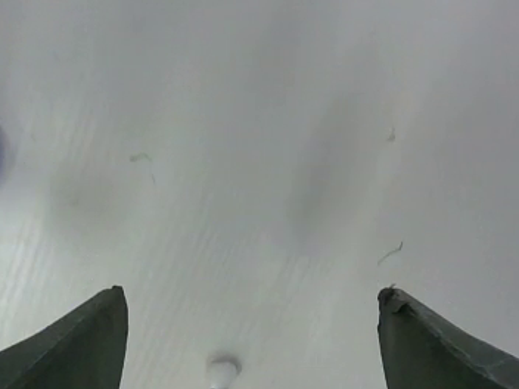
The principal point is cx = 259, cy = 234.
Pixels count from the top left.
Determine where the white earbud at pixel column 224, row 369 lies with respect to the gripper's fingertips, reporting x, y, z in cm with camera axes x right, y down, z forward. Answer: (-1.6, 5.3, 15.1)
